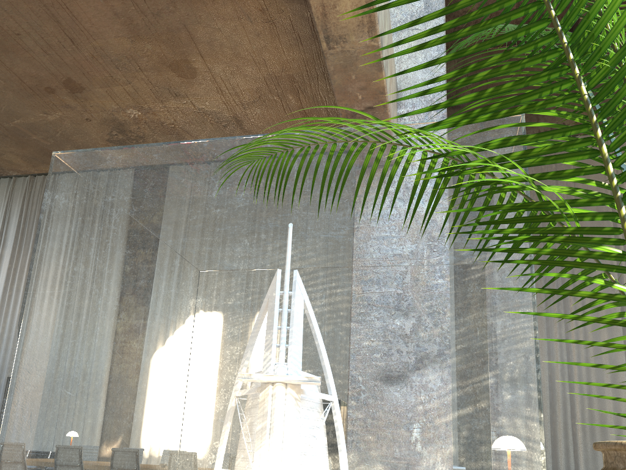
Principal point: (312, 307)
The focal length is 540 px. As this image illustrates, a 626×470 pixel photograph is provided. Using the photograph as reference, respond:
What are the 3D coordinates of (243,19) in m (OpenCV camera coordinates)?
(-0.46, -1.92, 3.59)

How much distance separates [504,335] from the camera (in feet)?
160

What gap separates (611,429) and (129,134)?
10.6 metres

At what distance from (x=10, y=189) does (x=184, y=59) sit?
1474 centimetres

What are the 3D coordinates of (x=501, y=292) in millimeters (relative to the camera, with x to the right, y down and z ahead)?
(17197, -1357, 48989)

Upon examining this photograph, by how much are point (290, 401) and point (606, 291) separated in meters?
26.7

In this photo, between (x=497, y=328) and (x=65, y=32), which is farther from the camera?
(x=497, y=328)

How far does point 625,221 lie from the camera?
1.07 ft

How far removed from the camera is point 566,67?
34cm

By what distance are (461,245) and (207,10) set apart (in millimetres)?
58097

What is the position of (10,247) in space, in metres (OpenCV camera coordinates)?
(-8.74, -1.74, 15.53)

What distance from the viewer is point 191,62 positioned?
4010 millimetres

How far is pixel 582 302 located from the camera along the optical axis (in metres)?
11.7

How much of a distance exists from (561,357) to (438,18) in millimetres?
8958

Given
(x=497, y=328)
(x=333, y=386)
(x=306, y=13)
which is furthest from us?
(x=497, y=328)

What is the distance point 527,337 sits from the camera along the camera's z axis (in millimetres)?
50507

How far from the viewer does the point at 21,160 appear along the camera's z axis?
18.2 feet

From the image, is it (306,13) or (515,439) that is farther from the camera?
(515,439)

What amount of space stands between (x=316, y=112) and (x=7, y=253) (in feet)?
46.4

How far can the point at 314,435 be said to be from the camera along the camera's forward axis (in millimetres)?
36029

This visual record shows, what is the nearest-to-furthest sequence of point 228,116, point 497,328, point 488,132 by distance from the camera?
point 228,116 < point 497,328 < point 488,132

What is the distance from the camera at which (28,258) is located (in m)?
15.3

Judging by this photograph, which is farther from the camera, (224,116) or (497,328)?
(497,328)
